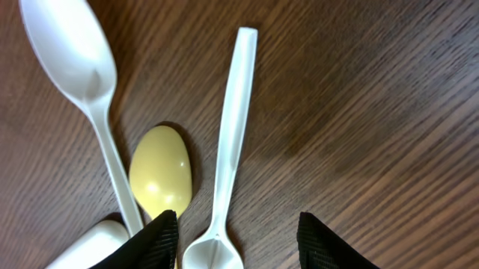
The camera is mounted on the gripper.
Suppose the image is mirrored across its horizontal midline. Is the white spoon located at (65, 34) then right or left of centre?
left
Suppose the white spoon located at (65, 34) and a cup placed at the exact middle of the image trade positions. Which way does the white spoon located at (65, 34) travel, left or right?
right
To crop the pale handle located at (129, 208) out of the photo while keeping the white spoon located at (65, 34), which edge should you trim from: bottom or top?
bottom
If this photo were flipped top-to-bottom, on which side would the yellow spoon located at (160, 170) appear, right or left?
left
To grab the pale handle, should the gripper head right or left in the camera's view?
left
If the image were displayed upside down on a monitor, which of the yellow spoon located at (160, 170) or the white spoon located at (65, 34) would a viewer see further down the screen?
the white spoon
